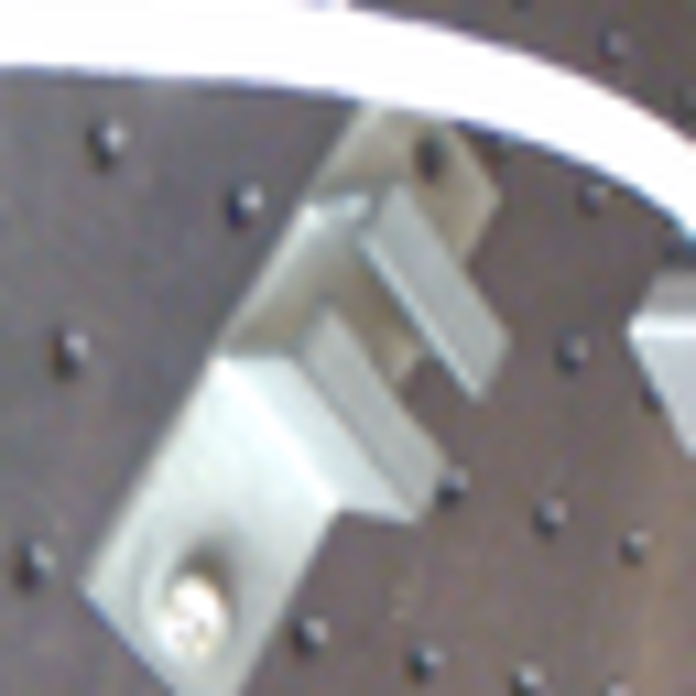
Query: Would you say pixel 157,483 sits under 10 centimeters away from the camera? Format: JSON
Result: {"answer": false}
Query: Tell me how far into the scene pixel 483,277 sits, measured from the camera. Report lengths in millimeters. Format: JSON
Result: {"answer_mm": 213}
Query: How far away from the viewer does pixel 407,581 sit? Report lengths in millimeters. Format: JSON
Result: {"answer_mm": 204}
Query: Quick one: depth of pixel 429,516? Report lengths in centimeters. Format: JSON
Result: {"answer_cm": 20.6}
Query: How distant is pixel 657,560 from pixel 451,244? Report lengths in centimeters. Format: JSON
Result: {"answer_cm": 7.6}
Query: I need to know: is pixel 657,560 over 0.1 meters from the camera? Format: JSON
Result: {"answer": true}
